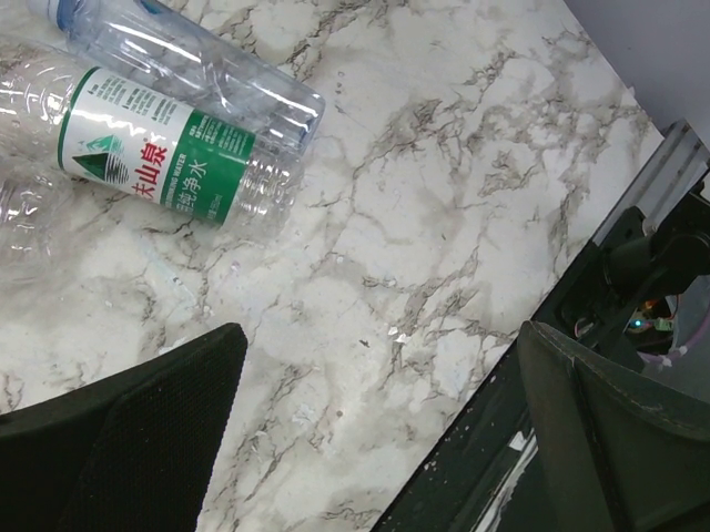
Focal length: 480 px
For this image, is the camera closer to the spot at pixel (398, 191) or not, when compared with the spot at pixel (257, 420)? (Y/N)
N.
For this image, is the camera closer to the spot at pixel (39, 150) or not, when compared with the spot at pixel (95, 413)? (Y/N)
N.
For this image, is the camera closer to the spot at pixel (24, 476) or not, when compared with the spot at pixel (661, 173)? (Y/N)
Y.
